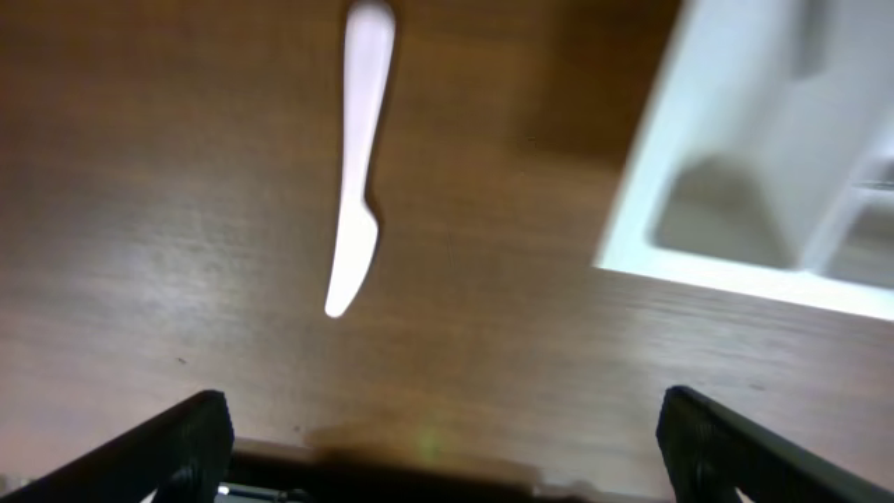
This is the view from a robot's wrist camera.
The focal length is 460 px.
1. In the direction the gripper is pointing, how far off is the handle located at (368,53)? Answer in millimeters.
About 164 mm, forward only.
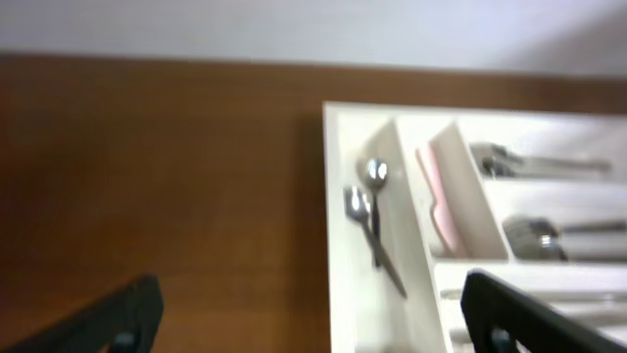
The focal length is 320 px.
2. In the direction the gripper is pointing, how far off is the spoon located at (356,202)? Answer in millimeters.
About 241 mm, forward only.
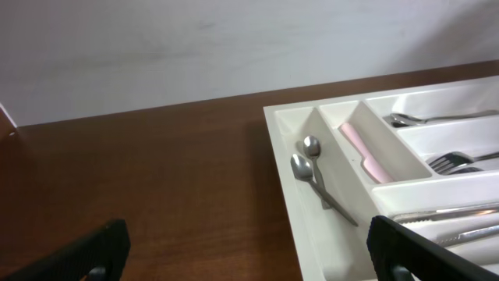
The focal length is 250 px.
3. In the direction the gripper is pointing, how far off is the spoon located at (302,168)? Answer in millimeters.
About 239 mm, forward only.
